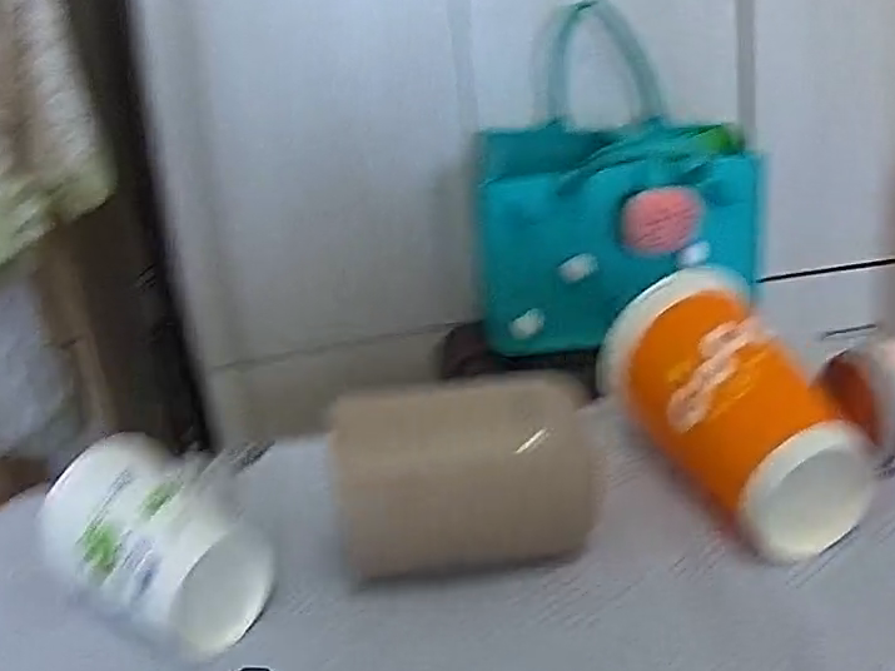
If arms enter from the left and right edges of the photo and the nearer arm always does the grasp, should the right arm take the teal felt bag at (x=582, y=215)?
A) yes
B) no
A)
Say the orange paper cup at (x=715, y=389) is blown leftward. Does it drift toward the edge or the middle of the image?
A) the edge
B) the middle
B)
